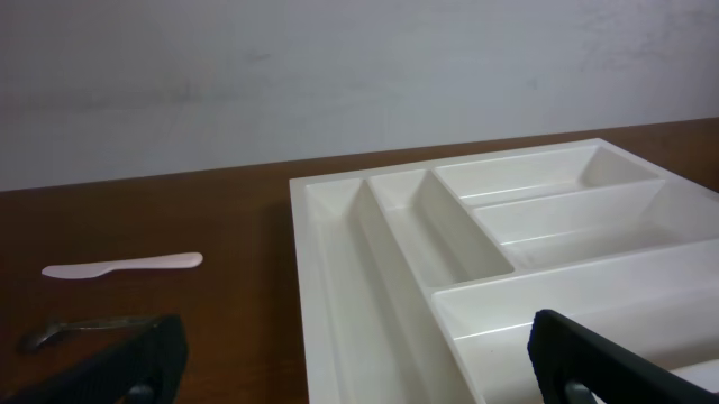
What is the depth gap between the gripper fingertips and the tray at 451,245, along the approach direction only (inches)? Reply in plain English.
It's 10.0 inches.
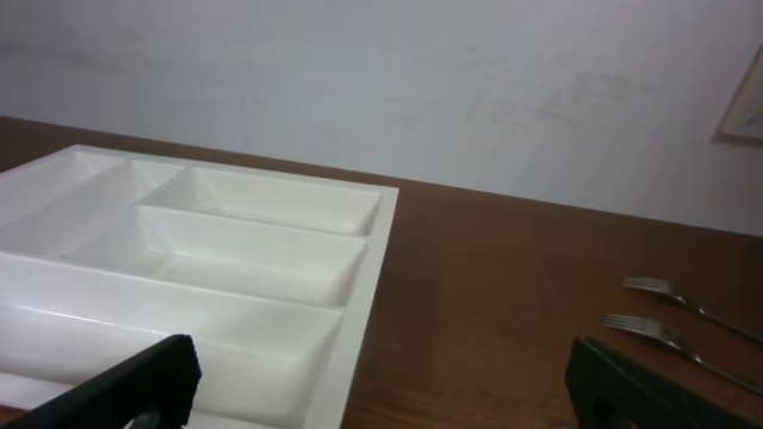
What is the depth gap between the gripper fingertips and the fork at 641,327, along the approach direction only (inches)? Reply in plain English.
It's 8.2 inches.
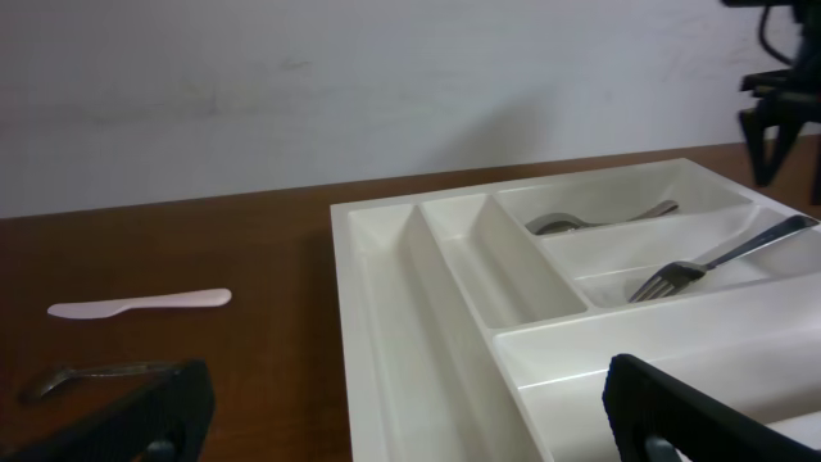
What is the depth gap between the gripper fingertips and the fork at 680,273, along the approach direction only (inches)? Reply in plain English.
It's 9.8 inches.
